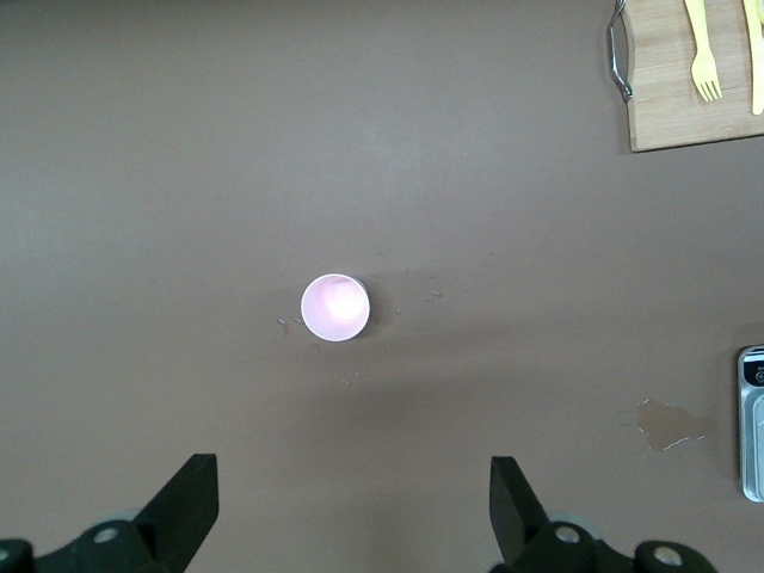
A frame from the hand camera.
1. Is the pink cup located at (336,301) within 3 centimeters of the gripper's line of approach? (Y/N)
N
